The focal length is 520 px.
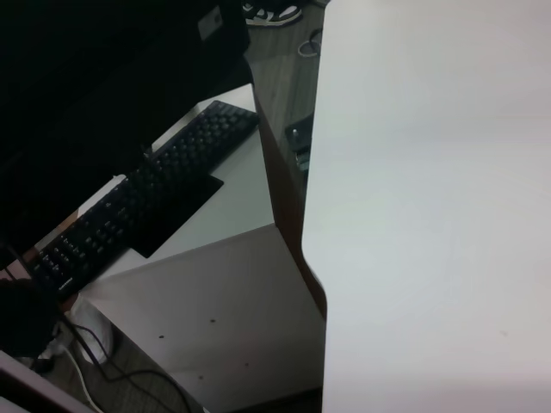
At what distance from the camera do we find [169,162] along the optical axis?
2.739ft

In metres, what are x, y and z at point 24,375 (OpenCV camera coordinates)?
(-0.208, 0.135, 0.427)

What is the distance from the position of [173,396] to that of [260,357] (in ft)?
1.250

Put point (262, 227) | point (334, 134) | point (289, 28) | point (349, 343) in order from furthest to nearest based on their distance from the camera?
point (289, 28) → point (262, 227) → point (334, 134) → point (349, 343)

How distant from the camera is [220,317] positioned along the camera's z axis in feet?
2.920

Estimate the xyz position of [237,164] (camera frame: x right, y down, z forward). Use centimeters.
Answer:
(-6.9, -7.2, 82.7)

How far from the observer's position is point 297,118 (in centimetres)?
170.8

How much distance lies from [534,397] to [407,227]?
0.462ft

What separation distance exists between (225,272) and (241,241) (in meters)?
0.077

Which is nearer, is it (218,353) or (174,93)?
(174,93)

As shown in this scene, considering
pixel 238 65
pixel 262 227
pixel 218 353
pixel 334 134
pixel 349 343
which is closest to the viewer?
pixel 349 343

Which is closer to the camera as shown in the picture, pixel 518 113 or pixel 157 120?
pixel 518 113

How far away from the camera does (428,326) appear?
0.332 m

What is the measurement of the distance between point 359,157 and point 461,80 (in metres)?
0.116

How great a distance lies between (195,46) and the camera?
2.450ft

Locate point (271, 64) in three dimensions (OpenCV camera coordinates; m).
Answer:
(-0.034, -0.547, 1.974)

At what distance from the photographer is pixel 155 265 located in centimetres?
75.8

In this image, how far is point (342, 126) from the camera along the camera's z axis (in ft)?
1.572

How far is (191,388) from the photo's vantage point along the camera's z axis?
3.503 feet

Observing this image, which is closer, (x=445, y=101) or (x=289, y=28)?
(x=445, y=101)

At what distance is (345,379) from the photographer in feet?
1.080

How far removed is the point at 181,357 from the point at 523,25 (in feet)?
2.543

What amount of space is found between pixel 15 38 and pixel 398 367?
0.506 m
